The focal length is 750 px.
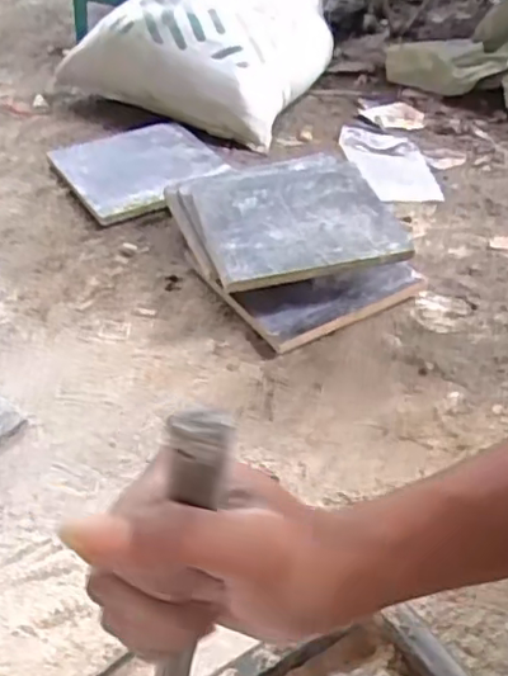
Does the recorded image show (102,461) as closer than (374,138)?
Yes

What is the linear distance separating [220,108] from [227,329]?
1.669 feet

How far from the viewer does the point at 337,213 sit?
1.005 m

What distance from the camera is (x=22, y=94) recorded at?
4.840ft

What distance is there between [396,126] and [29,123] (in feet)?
2.202

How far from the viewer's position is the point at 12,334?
968 mm

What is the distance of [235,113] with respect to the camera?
1306 mm

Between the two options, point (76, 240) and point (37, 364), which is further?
point (76, 240)

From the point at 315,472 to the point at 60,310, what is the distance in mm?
427

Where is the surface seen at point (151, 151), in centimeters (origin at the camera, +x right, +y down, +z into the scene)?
(-16.4, -30.1, 125.8)

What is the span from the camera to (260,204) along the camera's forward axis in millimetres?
1027

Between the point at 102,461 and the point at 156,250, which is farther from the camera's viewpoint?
the point at 156,250

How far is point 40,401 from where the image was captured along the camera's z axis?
87.5cm

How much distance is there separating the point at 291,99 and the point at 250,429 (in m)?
0.815

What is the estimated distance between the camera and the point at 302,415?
85.8cm

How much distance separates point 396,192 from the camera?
1237 millimetres

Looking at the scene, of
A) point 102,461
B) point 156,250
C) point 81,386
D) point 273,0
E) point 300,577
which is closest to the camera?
point 300,577

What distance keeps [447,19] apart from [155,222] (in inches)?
44.80

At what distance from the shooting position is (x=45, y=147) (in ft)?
4.305

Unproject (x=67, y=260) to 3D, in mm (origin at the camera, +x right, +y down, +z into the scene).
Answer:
(-262, -108, 1093)

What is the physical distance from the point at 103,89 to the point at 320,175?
551 mm

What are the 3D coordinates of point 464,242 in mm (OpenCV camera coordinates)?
(320, -142, 1132)

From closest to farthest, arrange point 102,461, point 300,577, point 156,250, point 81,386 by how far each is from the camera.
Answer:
point 300,577 → point 102,461 → point 81,386 → point 156,250
